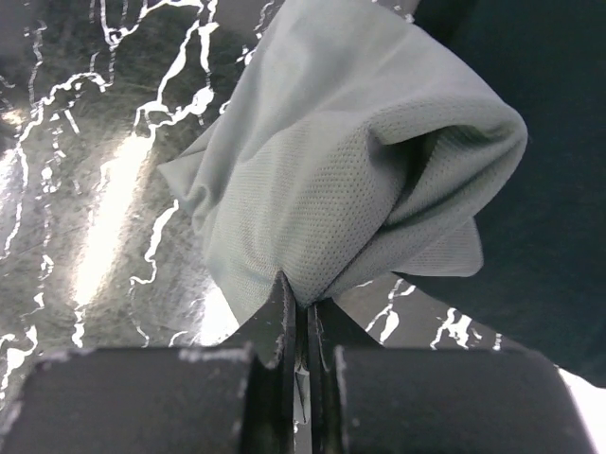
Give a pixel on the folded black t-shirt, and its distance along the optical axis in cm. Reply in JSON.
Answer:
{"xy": [530, 256], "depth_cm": 25.9}

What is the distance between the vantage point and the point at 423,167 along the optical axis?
125 millimetres

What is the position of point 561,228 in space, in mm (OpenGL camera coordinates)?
(177, 2, -256)

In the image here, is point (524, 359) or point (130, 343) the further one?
point (130, 343)

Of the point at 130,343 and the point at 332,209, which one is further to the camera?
the point at 130,343

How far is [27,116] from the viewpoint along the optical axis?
0.268 metres

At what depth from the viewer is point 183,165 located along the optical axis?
0.264m

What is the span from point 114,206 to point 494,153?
0.265m

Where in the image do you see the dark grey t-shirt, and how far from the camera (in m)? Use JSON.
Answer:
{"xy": [350, 181], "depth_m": 0.107}

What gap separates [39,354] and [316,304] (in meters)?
0.322

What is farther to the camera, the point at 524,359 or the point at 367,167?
the point at 367,167

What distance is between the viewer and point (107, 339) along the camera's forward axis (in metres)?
0.310

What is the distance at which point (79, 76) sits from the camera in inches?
10.28

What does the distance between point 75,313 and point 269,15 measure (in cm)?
27.8

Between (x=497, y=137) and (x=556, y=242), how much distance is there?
7.14 inches

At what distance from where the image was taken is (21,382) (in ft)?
1.052

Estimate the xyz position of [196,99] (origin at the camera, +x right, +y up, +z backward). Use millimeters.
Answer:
(-79, 94, -264)

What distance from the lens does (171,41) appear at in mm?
256

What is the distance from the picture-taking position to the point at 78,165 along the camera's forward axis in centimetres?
27.6
